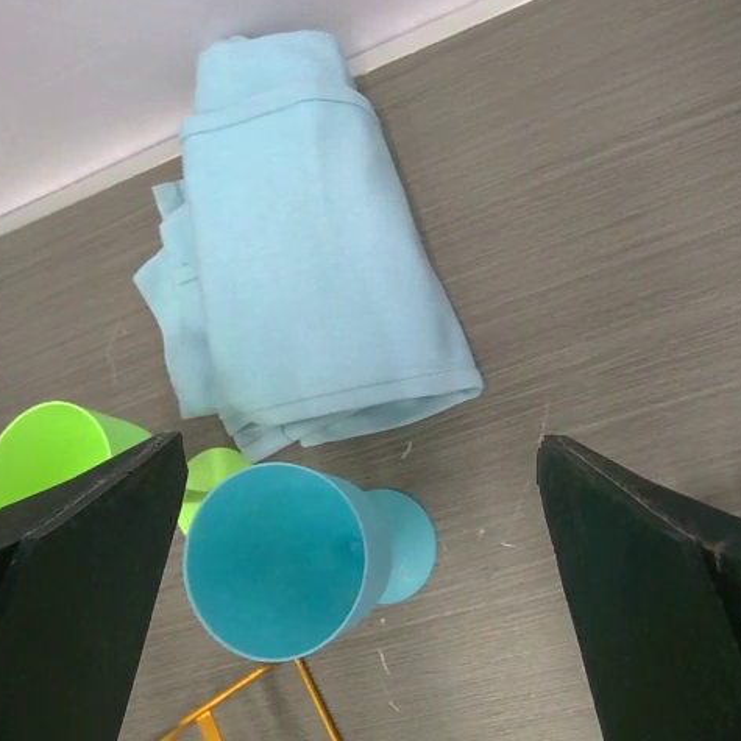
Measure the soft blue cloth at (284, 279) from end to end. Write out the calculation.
Physical span ≈ 30.5 cm
Opposite edges: (198, 64), (348, 438)
Span in the image = √((348 - 198)² + (438 - 64)²) = 403 px
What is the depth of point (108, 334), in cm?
52.0
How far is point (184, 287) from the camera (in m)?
0.479
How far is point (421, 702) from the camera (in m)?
0.381
